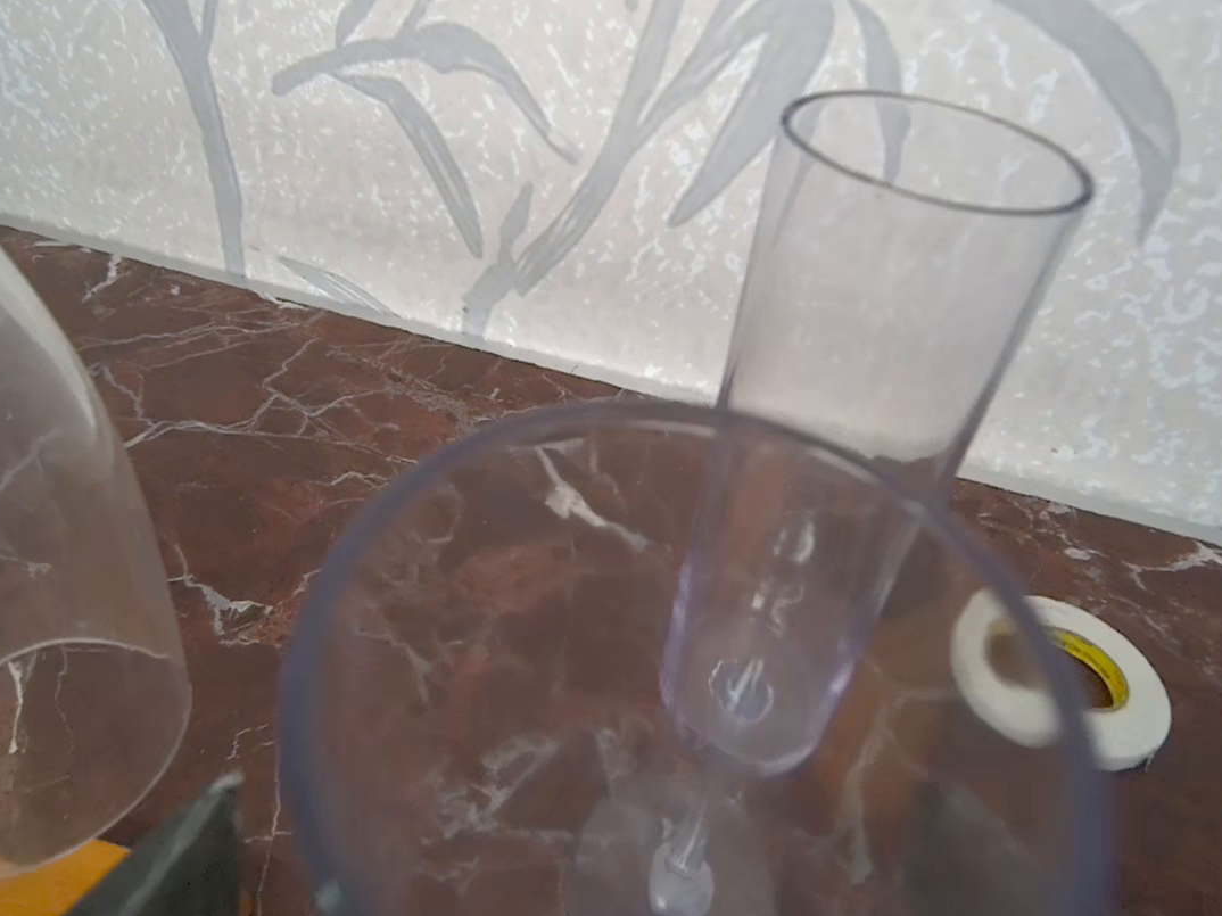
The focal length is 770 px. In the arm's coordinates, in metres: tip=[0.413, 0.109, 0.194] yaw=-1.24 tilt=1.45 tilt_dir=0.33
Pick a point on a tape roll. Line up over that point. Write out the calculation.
Tape roll: pixel (1128, 729)
Where the gripper would land: below the picture
Gap right in the picture: about 0.231 m
Gap up in the picture: about 0.129 m
Picture right, in the arm's axes = (cos(yaw), sin(yaw)) = (cos(-1.24), sin(-1.24)) = (0.325, -0.946)
Picture up, in the arm's axes = (-sin(yaw), cos(yaw)) = (0.946, 0.325)
Move = gap right * picture right + gap up * picture up = 0.231 * (0.325, -0.946) + 0.129 * (0.946, 0.325) = (0.197, -0.177) m
New position = tip + move = (0.413, 0.109) + (0.197, -0.177) = (0.610, -0.068) m
Distance to move = sqrt(0.197^2 + (-0.177)^2) = 0.265 m
Lined up already (within 0.02 m)? 0.265 >= 0.02, so no
